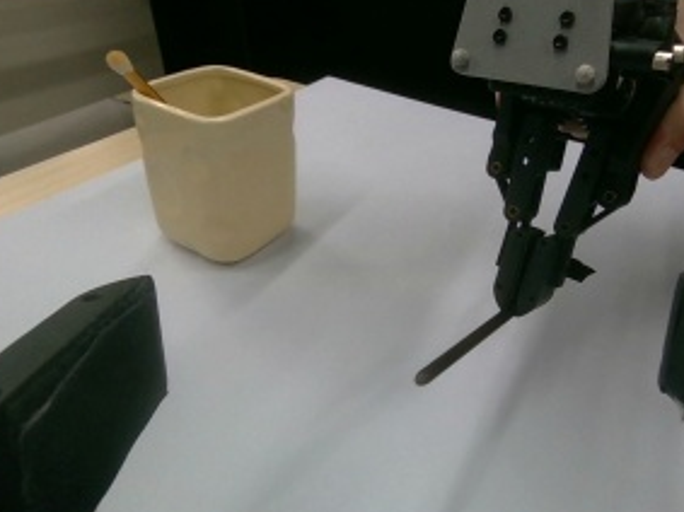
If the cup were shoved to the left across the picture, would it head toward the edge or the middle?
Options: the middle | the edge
the edge
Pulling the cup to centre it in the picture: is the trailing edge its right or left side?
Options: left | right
left
